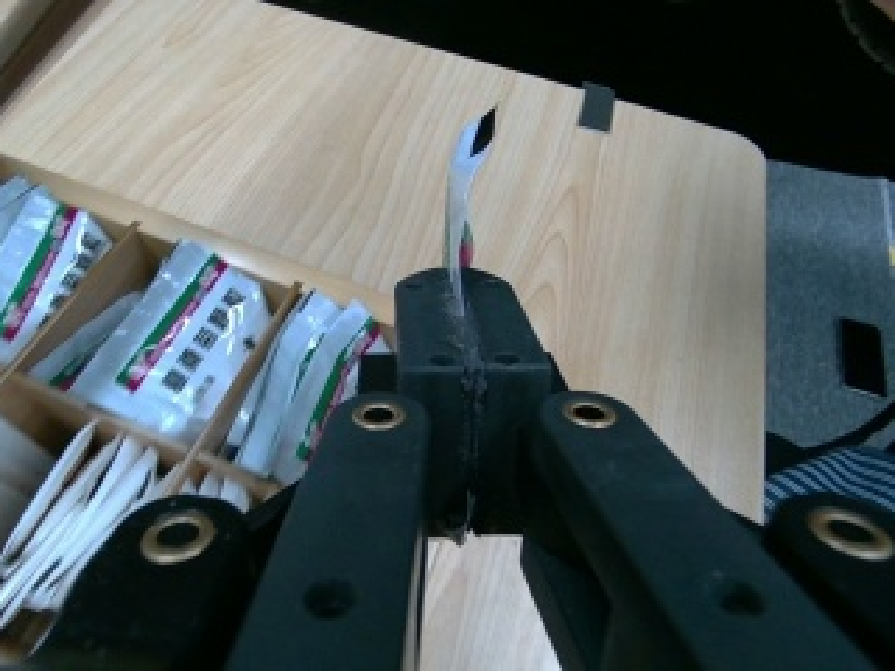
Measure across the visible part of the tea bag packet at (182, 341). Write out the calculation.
Physical size ≈ 6.4 cm
Endpoints: (129, 418), (232, 269)
Size in the image = √((232 - 129)² + (418 - 269)²) = 181 px
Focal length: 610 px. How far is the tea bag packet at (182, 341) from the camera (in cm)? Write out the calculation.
Distance = focal length · physical size / size in the image = 610 · 6.4 / 181 = 21.6 cm
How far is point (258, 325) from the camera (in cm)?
22.5
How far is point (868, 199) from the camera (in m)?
1.361
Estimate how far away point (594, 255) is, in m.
0.342
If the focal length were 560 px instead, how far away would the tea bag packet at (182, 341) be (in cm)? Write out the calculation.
Distance = focal length · physical size / size in the image = 560 · 6.4 / 181 = 19.8 cm
